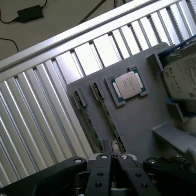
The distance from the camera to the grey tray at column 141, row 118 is 30.4 cm.
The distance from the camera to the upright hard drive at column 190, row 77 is 21.5 cm.
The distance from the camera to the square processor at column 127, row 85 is 28.8 cm.
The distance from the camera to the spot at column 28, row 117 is 31.4 cm.
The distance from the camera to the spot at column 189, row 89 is 23.0 cm.
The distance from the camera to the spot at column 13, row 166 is 31.6 cm.
